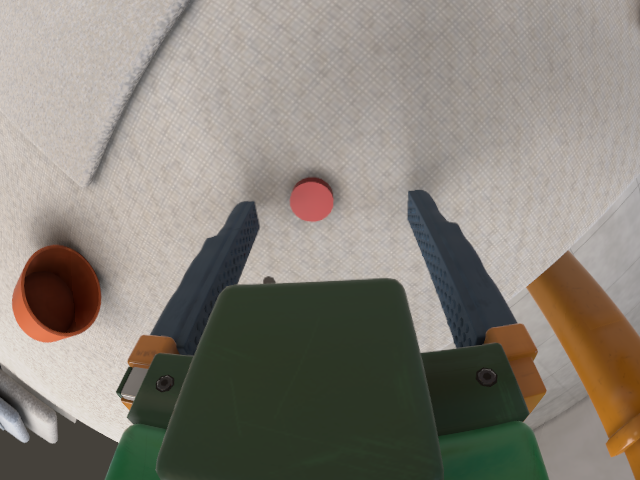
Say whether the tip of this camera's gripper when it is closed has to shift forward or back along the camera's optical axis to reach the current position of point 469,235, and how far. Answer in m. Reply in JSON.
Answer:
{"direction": "forward", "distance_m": 0.021}

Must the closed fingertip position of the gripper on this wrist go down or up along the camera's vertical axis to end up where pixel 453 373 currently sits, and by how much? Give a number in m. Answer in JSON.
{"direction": "down", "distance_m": 0.043}

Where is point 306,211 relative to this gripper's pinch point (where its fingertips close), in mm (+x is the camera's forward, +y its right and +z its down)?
(8, -14, 1)

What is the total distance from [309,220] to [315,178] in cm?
2.4

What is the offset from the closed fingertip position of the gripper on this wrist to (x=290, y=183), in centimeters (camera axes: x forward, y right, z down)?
(0.8, -2.3, -1.5)

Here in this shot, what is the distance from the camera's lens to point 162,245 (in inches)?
7.91

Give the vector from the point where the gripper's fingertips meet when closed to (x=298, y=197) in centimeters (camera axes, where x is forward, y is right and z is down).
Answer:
(0.3, -1.8, -0.7)

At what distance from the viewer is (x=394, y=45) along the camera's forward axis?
0.134 metres

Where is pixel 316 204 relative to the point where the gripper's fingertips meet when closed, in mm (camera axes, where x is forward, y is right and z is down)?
(5, -8, -3)

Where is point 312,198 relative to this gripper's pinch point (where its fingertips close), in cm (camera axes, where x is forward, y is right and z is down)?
(0.3, -1.0, -0.6)

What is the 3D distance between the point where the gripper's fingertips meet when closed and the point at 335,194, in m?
0.014

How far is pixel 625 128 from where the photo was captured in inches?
5.44

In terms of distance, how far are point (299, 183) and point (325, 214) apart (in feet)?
0.074

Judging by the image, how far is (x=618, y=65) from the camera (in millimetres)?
117

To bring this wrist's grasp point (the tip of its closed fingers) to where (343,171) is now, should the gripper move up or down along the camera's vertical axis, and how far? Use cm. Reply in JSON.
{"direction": "up", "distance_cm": 2.1}

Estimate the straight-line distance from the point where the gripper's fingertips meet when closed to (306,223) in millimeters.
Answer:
26

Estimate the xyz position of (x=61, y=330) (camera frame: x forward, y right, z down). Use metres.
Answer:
(0.206, -0.226, 0.079)

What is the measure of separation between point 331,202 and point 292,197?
0.021 metres

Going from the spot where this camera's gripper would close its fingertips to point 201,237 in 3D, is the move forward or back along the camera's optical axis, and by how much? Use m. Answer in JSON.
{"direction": "forward", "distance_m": 0.029}

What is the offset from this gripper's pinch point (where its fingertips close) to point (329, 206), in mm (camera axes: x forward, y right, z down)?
(6, -1, -2)
